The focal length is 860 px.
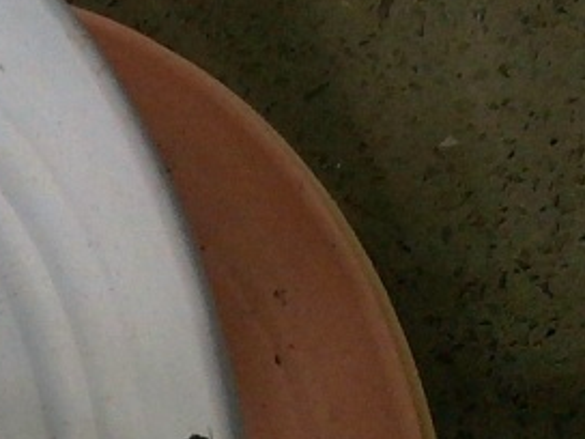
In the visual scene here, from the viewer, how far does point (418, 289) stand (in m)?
0.16

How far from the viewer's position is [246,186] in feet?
0.47

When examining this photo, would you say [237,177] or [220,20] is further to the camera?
[220,20]

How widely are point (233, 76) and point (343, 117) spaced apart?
0.083ft

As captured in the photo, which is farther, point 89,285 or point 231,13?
point 231,13

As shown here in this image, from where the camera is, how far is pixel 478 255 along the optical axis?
0.512 ft

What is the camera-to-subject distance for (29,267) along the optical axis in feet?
0.41

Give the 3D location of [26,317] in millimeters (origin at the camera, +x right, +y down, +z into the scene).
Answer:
(-39, 14, 123)

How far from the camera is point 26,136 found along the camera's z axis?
0.407 ft

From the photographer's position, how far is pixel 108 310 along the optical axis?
11.8 centimetres

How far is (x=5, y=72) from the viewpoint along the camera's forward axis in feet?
0.41

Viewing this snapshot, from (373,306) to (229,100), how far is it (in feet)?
0.14

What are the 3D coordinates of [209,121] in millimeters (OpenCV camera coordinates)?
(-14, -16, 145)

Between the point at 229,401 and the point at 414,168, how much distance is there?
8.1 cm

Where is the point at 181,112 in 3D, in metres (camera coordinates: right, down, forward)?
(-0.019, -0.018, 0.147)

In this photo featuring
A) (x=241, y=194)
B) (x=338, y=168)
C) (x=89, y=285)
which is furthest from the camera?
(x=338, y=168)

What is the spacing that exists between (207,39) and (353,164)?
0.04 m

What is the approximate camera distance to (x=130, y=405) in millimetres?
114

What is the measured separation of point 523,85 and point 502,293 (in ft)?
0.12

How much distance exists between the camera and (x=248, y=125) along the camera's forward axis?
0.14 metres

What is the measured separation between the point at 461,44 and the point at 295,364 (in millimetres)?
69

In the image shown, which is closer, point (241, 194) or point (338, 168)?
point (241, 194)

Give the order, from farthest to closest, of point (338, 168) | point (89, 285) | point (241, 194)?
point (338, 168) > point (241, 194) > point (89, 285)
